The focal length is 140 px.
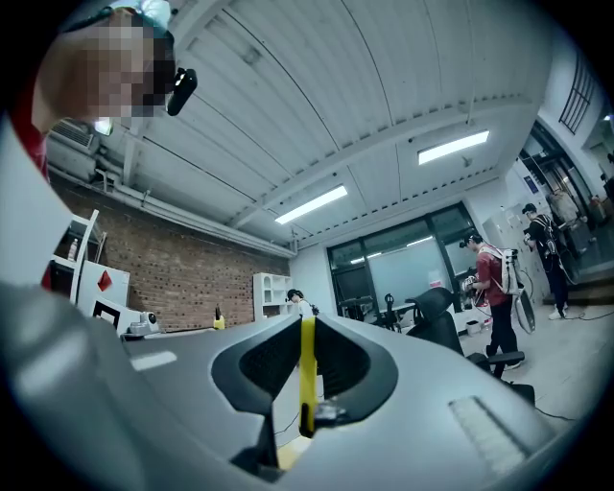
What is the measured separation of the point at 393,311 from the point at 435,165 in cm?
290.2

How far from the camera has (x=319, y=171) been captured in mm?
1691

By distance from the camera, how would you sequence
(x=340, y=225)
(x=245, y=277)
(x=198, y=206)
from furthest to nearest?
1. (x=340, y=225)
2. (x=245, y=277)
3. (x=198, y=206)

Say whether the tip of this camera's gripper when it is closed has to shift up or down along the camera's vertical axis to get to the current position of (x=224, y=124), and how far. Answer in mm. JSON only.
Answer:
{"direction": "up", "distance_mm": 1278}

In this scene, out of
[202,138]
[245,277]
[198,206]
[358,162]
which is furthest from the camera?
[245,277]

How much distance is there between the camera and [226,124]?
111.3 centimetres

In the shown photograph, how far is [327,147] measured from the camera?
156.5cm

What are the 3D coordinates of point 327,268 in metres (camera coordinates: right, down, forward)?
(0.444, 0.640, 3.519)

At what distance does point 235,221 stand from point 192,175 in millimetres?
1122

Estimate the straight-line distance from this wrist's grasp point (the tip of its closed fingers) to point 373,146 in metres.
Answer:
1.85

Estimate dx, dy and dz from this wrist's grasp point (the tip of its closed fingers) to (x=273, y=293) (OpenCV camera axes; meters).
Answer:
(-0.761, 1.041, 2.857)

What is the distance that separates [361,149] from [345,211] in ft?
5.07

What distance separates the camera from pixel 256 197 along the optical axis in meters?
2.21

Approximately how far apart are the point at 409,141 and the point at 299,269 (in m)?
3.52

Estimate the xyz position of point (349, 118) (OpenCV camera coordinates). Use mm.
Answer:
(427, -1334, 1233)

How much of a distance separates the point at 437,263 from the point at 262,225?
3813mm

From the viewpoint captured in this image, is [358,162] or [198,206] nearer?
[358,162]

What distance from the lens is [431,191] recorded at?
95.31 inches

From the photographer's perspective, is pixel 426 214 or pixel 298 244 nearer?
pixel 426 214

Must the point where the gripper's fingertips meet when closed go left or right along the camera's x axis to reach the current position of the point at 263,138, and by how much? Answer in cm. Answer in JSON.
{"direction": "left", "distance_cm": 50.8}

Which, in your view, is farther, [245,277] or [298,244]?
[298,244]

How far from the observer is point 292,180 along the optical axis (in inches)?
75.67

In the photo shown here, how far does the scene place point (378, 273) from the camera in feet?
10.02

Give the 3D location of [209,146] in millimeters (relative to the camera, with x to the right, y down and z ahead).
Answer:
(-1150, -1116, 1282)

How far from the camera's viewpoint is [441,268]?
2.35 meters

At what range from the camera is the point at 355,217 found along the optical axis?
3.18 metres

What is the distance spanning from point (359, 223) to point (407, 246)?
3.967 ft
